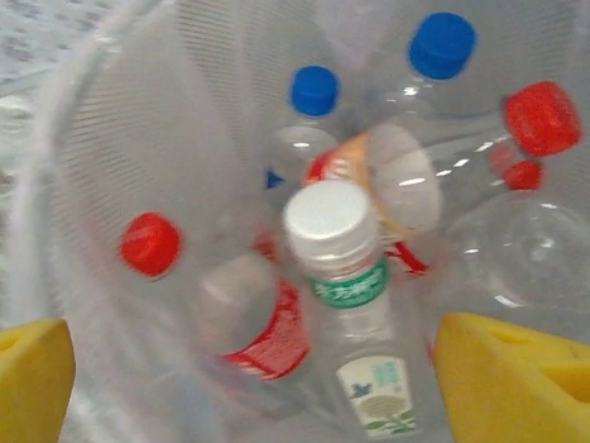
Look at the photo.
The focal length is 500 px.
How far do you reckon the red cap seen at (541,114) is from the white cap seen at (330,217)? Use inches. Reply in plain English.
The distance from the red cap seen at (541,114) to the white cap seen at (330,217) is 3.9 inches.
